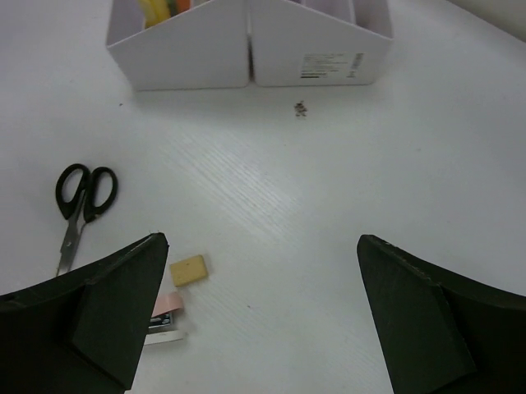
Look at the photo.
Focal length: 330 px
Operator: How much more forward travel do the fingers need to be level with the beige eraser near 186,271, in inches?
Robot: ~2.5 in.
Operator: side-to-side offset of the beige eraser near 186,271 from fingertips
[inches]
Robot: 2.8 in left.
